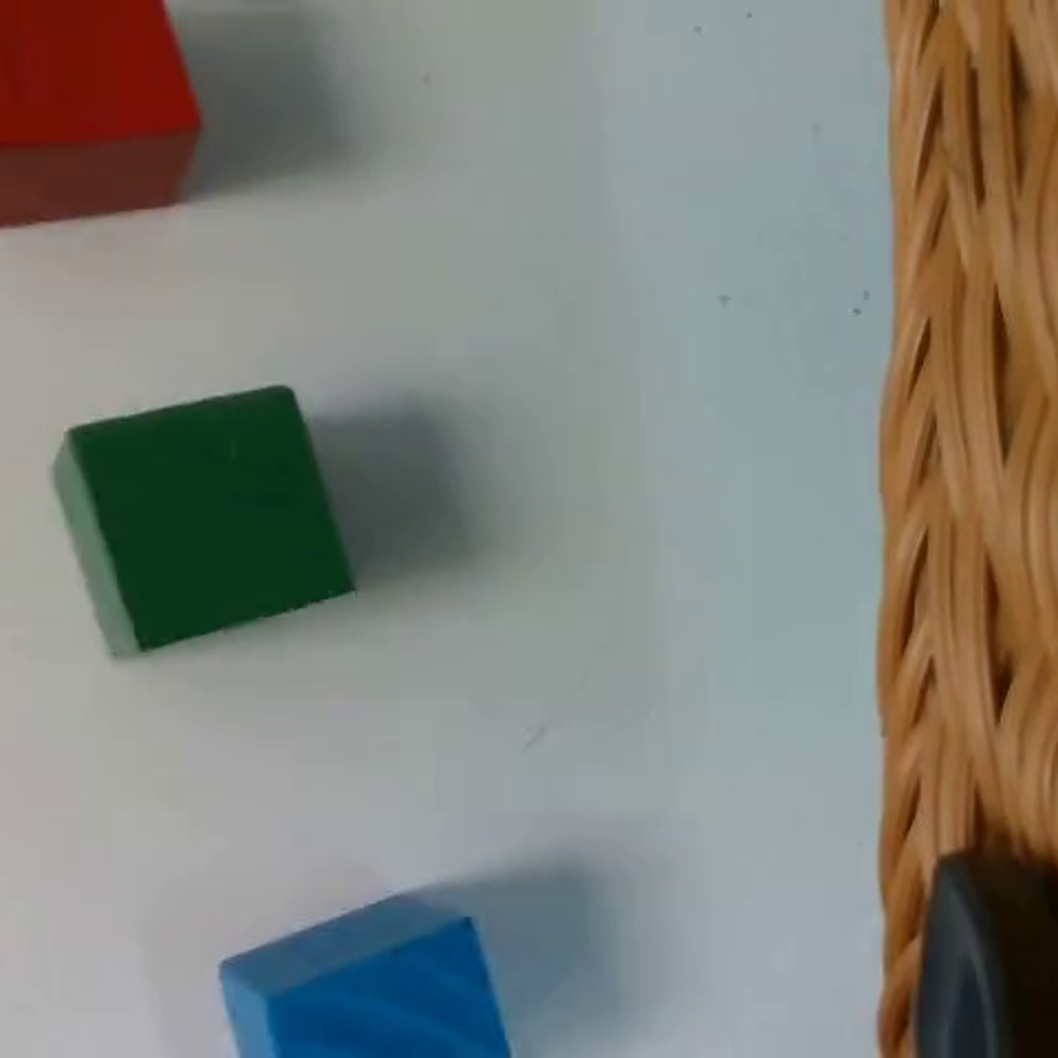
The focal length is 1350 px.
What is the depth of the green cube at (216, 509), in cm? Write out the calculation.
Actual span ≈ 5.9 cm
Opposite edges: (76, 549), (322, 480)
Span in the image = √((322 - 76)² + (549 - 480)²) = 255 px
Depth = focal length × actual span / span in the image = 1350 × 5.9 / 255 = 31.2 cm
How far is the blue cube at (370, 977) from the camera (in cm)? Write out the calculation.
Actual span ≈ 6.3 cm
Opposite edges: (221, 977), (488, 977)
Span in the image = 488 - 221 = 267 px
Depth = focal length × actual span / span in the image = 1350 × 6.3 / 267 = 31.9 cm
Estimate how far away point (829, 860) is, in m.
0.409
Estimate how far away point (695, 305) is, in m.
0.420
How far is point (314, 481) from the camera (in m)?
0.306
